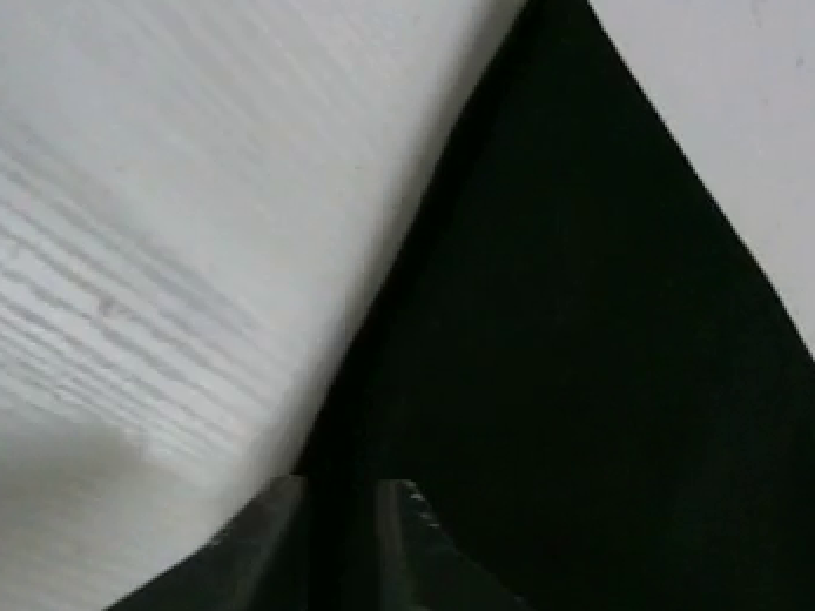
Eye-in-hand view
What is the fingertip distance to the black fabric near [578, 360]? -> ~0.117m
